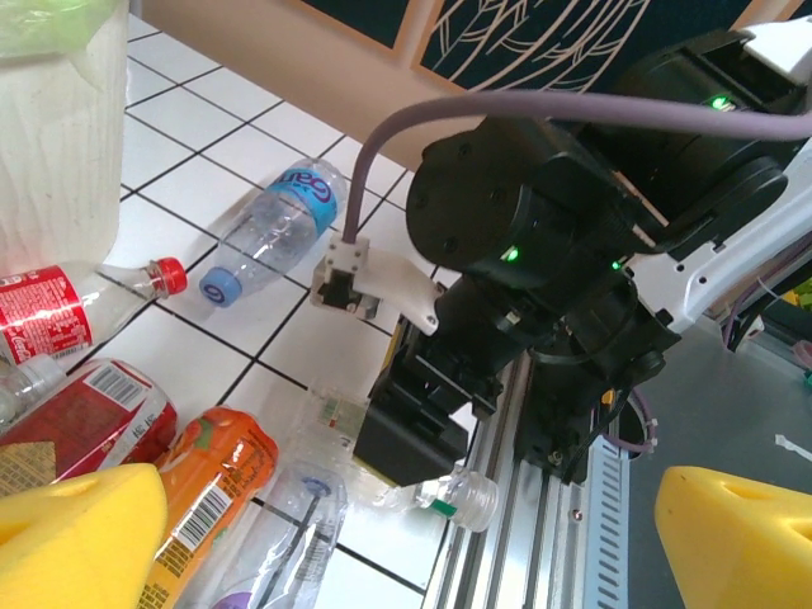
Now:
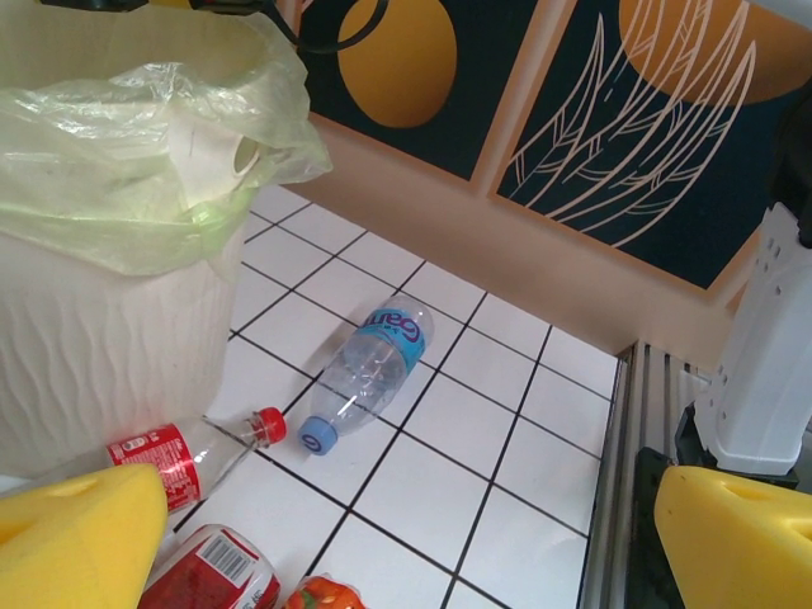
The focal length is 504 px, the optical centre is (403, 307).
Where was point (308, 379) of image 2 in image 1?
[214, 240]
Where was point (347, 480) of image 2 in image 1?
[253, 334]
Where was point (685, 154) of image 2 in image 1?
[607, 25]
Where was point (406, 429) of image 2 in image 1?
hidden
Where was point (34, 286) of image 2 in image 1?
out of view
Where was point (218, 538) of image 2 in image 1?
[108, 368]
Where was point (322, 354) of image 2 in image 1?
[230, 216]
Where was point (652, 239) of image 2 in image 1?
hidden
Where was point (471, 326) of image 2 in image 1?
[388, 200]
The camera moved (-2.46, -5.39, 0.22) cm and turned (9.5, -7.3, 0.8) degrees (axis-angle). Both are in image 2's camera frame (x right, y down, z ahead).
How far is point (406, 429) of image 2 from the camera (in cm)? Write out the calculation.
In image 1: hidden, so can't triangulate
Depth ≈ 49.8 cm
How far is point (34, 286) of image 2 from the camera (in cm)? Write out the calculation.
In image 1: out of view, so can't triangulate
Depth ≈ 24.9 cm
